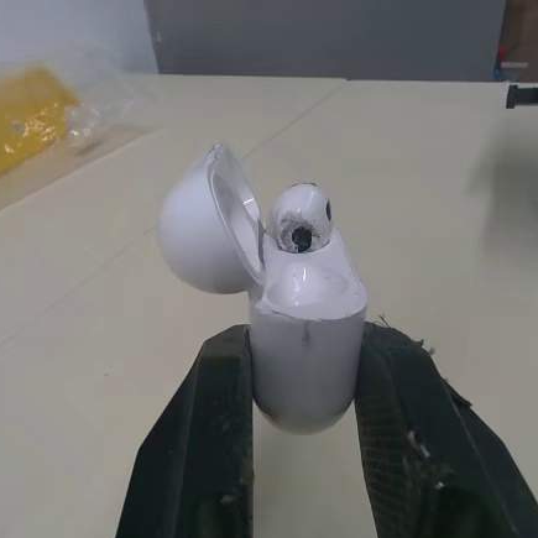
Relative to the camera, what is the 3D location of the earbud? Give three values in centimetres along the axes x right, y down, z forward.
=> (0.6, -1.2, 8.0)
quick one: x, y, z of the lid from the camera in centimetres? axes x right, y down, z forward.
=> (-0.8, -1.0, 7.5)
